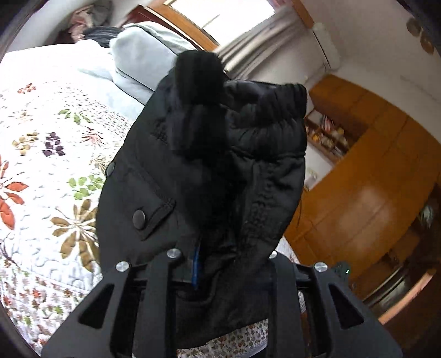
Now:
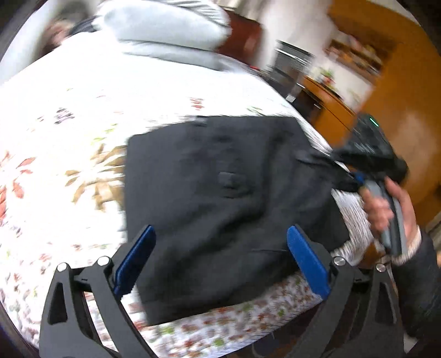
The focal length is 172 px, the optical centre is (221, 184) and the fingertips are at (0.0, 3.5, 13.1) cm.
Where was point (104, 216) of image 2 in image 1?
[90, 274]
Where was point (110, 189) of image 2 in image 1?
[92, 250]
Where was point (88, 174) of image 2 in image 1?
[74, 230]
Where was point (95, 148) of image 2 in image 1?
[79, 203]
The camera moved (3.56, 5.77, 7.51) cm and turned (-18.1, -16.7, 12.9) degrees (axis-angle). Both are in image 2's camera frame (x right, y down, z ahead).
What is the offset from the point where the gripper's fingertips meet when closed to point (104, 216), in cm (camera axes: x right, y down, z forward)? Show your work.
Match in image 1: (90, 274)
Lens distortion: too large to triangulate
Depth by eye ≈ 16.1 cm
Right of the camera ≈ -13.5 cm
Down from the camera ≈ 3.6 cm
Offset = (right, down, depth) - fingertips = (-13.5, 3.6, 16.1) - (0.0, 3.5, 13.1) = (-13.5, 0.1, 3.0) cm
Between the fingers? no
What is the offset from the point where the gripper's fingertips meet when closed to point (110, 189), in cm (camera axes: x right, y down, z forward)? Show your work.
Match in image 1: (92, 250)
Lens distortion: too large to triangulate
Depth by eye ≈ 18.9 cm
Right of the camera ≈ -14.4 cm
Down from the camera ≈ 0.6 cm
Offset = (right, down, depth) - fingertips = (-14.4, 0.6, 18.9) - (0.0, 3.5, 13.1) = (-14.4, -2.9, 5.8) cm
Between the fingers? no
